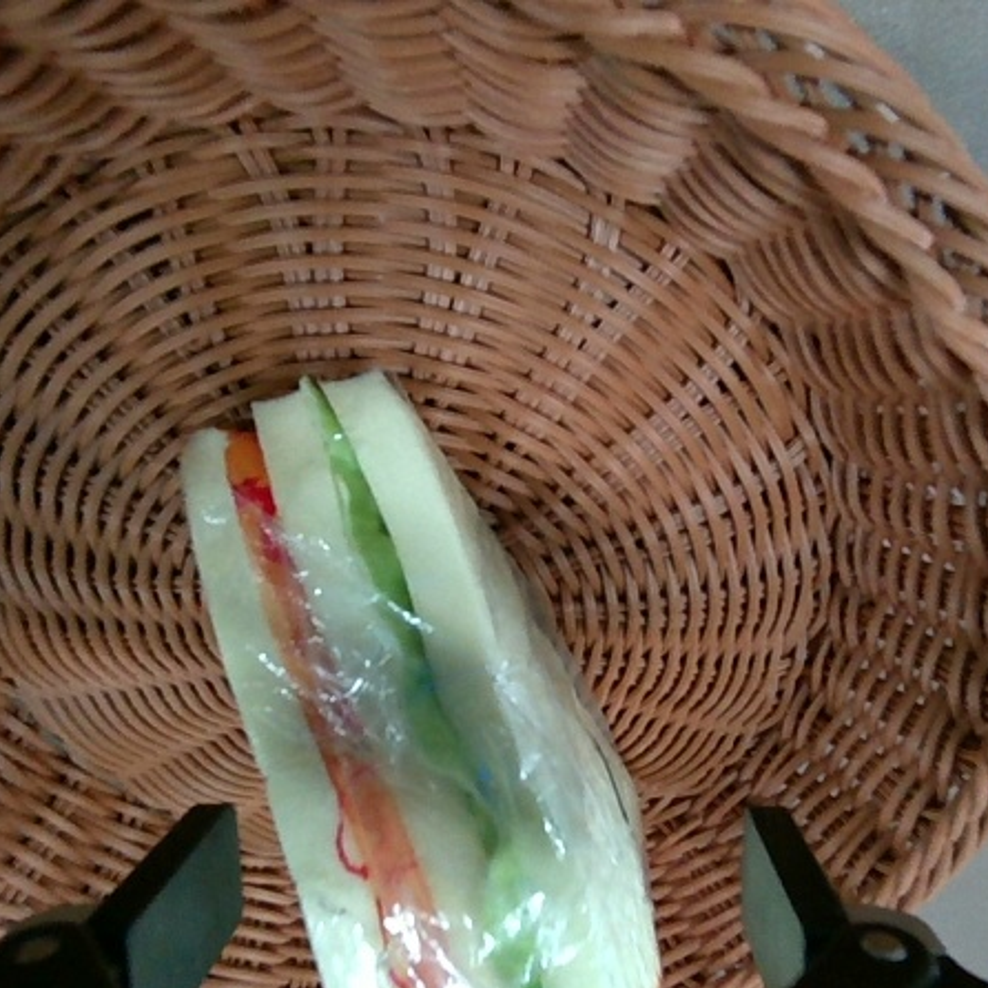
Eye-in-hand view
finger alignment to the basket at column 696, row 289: Right: 39 millimetres, up: 100 millimetres.
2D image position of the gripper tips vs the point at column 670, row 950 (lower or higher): Higher.
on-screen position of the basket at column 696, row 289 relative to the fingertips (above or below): Above.
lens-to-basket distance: 169 millimetres.
